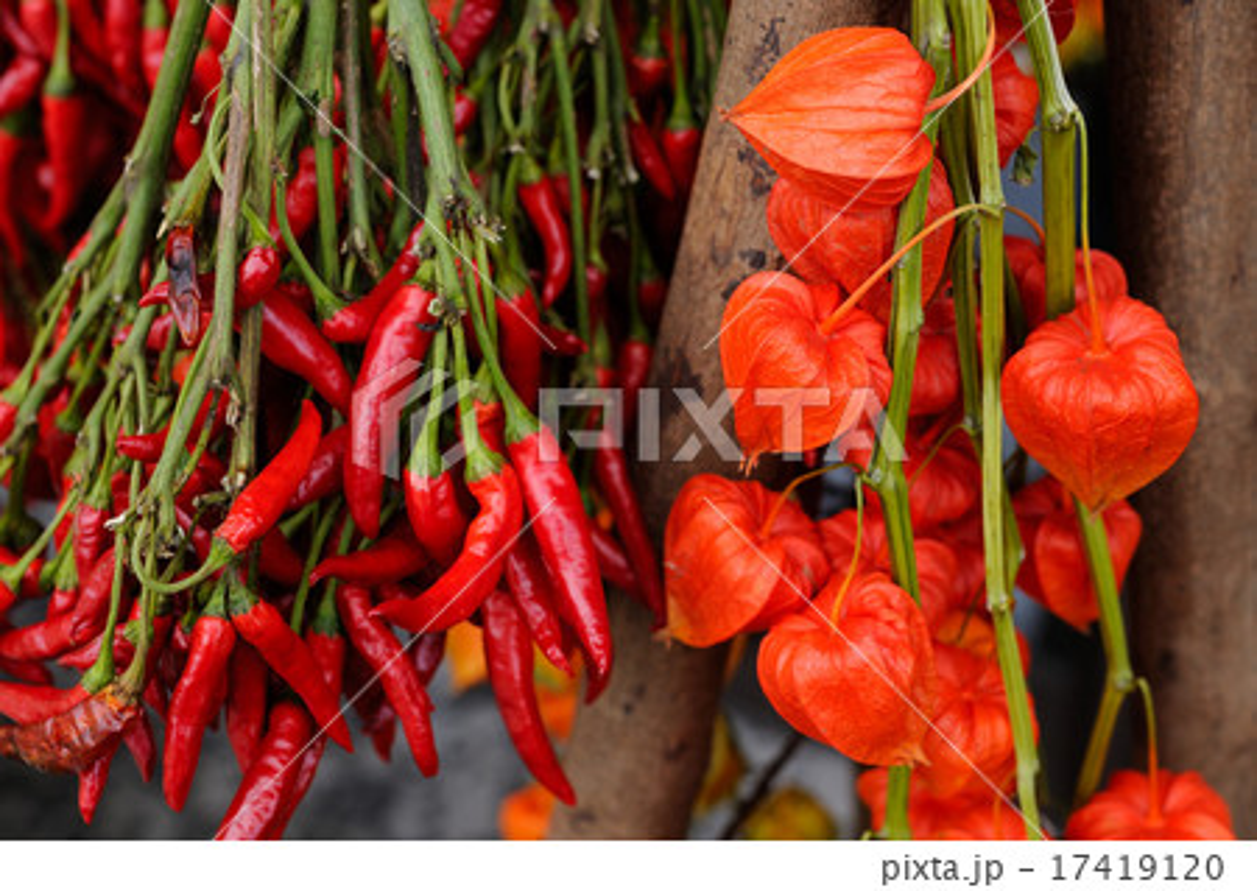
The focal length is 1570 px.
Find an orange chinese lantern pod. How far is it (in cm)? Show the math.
Position in the image: (1101, 400)
Edges: (1099, 303), (1104, 506)
Size in the image = sqrt((1104 - 1099)^2 + (506 - 303)^2) = 203 px
Real size ≈ 4.7 cm
Depth = focal length * real size / size in the image = 1570 * 4.7 / 203 = 36.3 cm
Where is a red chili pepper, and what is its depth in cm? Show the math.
Position in the image: (565, 543)
Edges: (534, 420), (601, 688)
Size in the image = sqrt((601 - 534)^2 + (688 - 420)^2) = 276 px
Real size ≈ 6.8 cm
Depth = focal length * real size / size in the image = 1570 * 6.8 / 276 = 38.7 cm
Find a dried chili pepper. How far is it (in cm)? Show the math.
Position in the image: (375, 395)
Edges: (358, 526), (412, 286)
Size in the image = sqrt((412 - 358)^2 + (526 - 286)^2) = 246 px
Real size ≈ 5.9 cm
Depth = focal length * real size / size in the image = 1570 * 5.9 / 246 = 37.7 cm
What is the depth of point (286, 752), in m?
0.396
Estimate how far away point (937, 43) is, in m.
0.352
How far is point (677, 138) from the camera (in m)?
0.462
